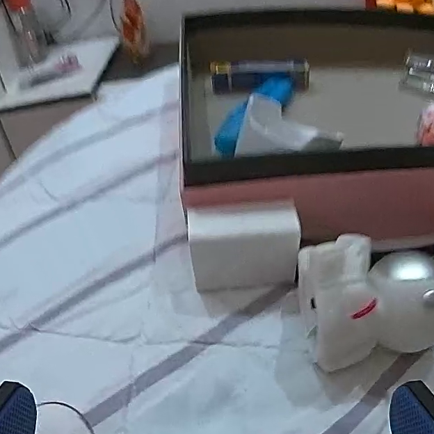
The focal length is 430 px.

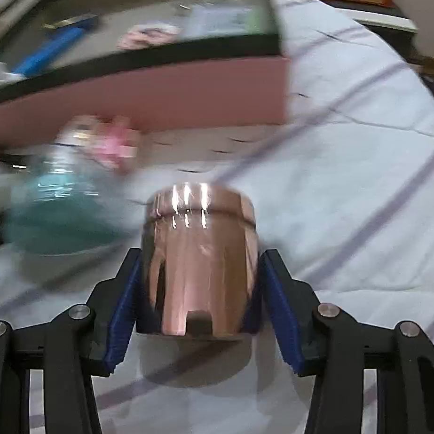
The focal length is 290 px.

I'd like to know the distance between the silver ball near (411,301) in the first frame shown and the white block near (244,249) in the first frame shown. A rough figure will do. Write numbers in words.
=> seventy-four millimetres
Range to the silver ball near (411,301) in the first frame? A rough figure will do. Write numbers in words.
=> one hundred forty-eight millimetres
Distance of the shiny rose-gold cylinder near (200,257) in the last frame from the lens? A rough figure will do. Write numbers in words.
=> eighty-six millimetres
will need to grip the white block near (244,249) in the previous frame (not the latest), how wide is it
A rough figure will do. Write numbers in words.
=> forty-eight millimetres
